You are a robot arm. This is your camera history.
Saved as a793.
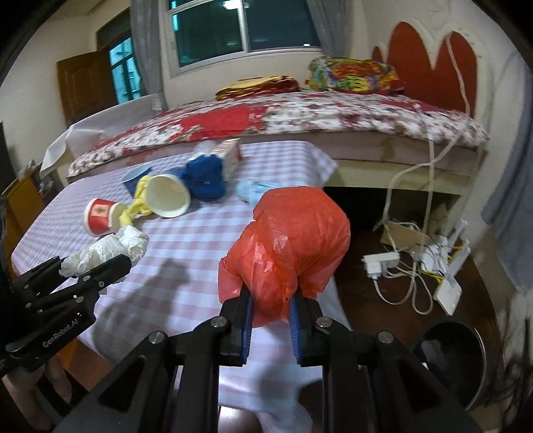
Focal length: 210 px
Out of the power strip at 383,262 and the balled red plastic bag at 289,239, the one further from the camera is the power strip.
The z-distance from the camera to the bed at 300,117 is 486mm.
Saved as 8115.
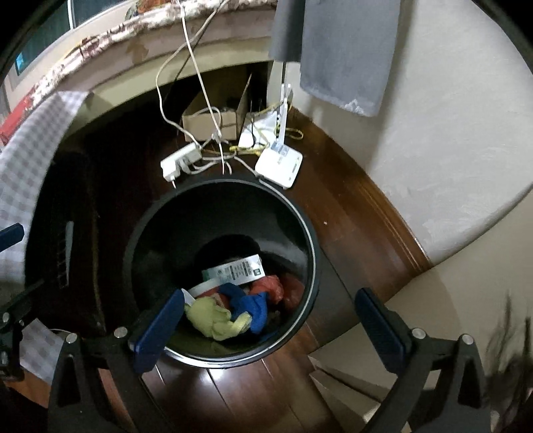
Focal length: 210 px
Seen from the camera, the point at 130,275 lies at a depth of 203mm.
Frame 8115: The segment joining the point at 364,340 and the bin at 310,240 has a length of 198mm.
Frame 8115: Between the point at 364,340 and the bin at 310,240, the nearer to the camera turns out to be the bin at 310,240.
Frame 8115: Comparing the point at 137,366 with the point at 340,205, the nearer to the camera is the point at 137,366.
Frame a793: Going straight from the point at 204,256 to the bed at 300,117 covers 452mm.
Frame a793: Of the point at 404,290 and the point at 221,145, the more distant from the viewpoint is the point at 404,290.
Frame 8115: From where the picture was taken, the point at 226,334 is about 271mm away.
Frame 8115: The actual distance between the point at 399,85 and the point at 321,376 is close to 571mm.
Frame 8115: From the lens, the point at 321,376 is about 268mm away.
